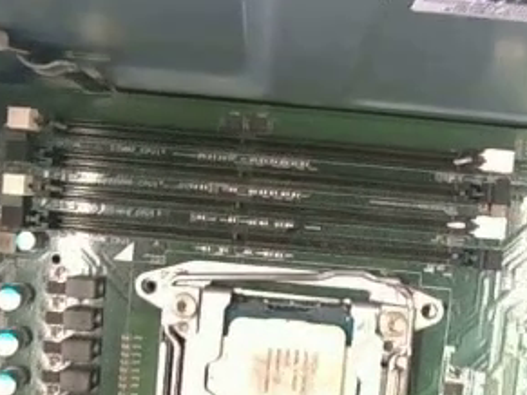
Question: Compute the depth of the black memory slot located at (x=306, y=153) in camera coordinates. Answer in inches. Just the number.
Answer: 9.4

